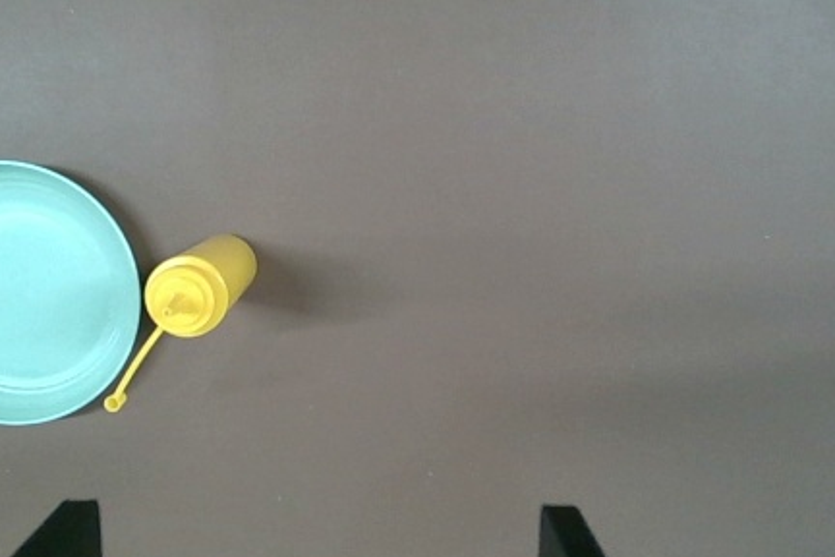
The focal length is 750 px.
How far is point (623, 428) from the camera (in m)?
0.58
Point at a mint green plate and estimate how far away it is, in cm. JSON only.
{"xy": [4, 269], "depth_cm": 56.5}
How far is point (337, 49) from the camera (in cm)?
54.4
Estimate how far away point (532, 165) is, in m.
0.56
